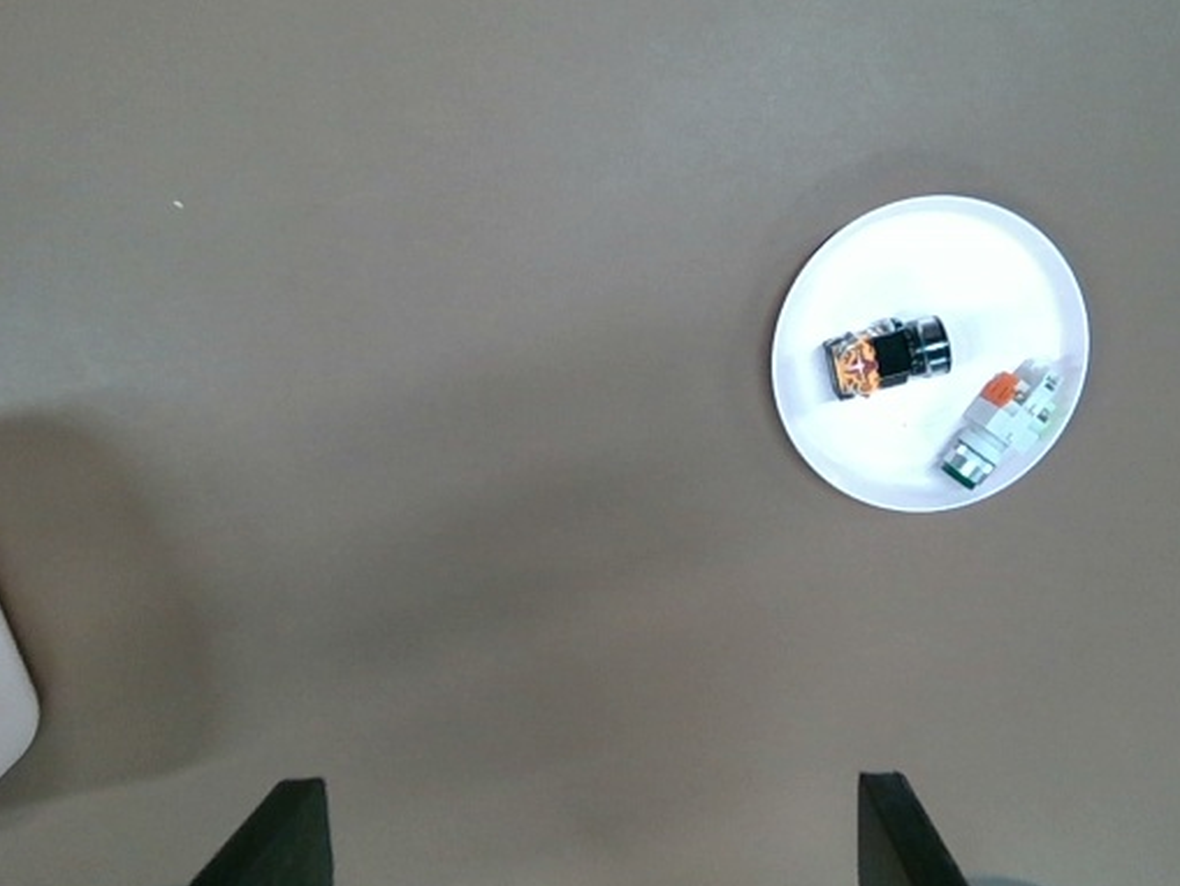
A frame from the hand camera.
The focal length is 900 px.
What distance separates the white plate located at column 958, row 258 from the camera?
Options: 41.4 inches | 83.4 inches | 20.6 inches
20.6 inches
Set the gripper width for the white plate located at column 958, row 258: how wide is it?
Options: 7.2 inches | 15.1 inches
7.2 inches
